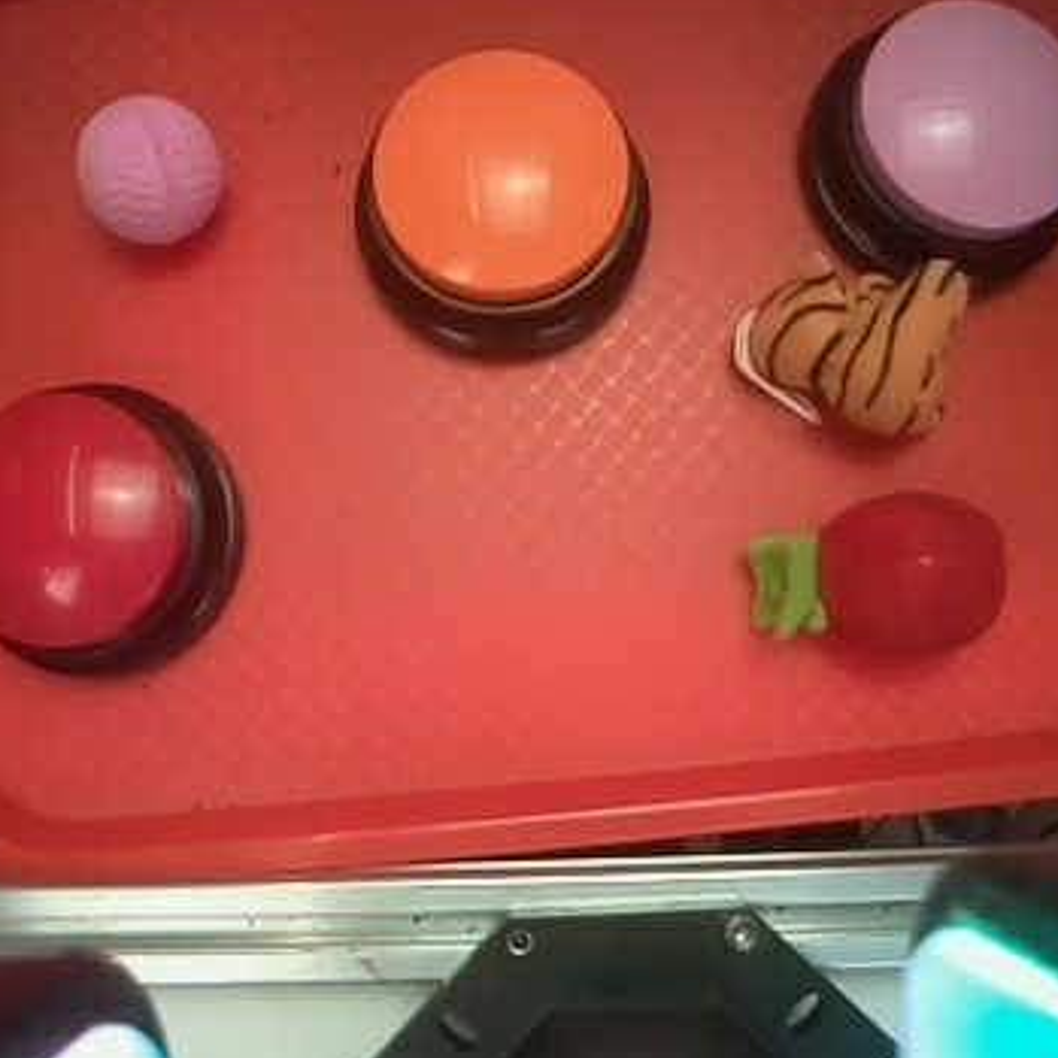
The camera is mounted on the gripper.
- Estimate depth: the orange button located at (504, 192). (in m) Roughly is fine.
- 0.27 meters.
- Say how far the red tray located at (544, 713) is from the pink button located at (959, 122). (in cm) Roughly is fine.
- 21 centimeters.
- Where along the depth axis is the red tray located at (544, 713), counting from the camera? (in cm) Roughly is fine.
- 30 centimeters.
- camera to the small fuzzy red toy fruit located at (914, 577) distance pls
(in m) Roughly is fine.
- 0.27 meters.
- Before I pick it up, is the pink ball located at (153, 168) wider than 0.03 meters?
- Yes.
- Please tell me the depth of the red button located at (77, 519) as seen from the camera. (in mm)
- 266 millimeters.
